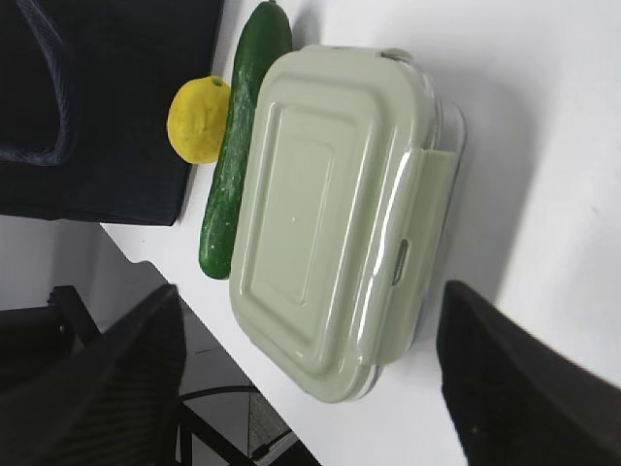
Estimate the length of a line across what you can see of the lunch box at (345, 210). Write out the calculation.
True size ≈ 14.4 cm
Endpoints: (313, 396), (374, 50)
Size in the image = √((374 - 313)² + (396 - 50)²) = 351 px
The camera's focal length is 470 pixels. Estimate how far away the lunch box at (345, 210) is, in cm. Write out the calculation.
Distance = focal length × true size / size in the image = 470 × 14.4 / 351 = 19.3 cm
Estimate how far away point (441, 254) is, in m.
0.221
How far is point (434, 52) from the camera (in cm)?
22.2
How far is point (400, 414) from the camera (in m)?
0.237
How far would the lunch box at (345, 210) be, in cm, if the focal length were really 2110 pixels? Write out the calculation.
Distance = focal length × true size / size in the image = 2110 × 14.4 / 351 = 86.6 cm
